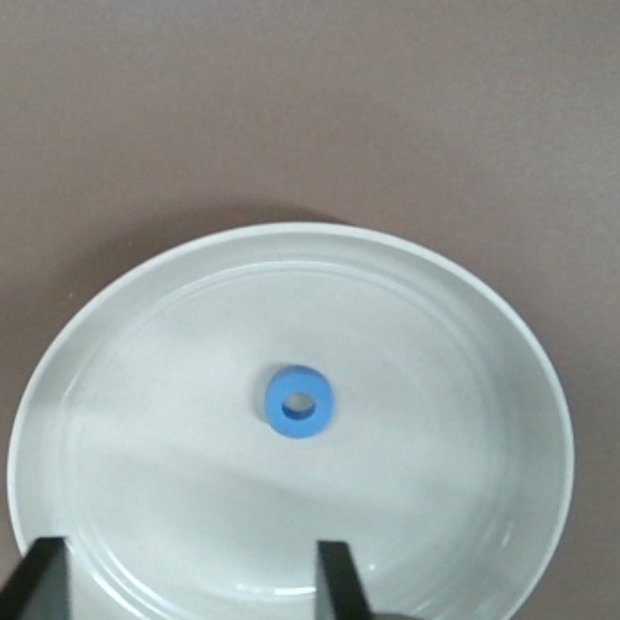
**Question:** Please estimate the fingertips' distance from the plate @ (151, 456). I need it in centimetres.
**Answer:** I'd put it at 9.8 centimeters.

